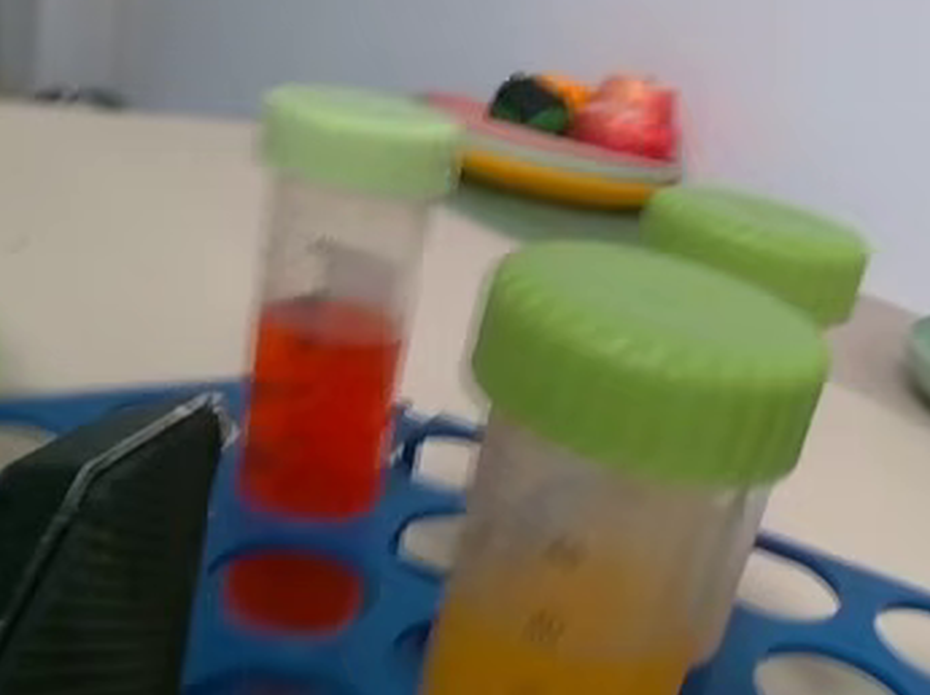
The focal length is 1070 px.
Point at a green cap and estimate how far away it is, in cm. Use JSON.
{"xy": [656, 367], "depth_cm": 9.7}
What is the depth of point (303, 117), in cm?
17.3
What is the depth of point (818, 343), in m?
0.11
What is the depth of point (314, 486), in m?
0.20
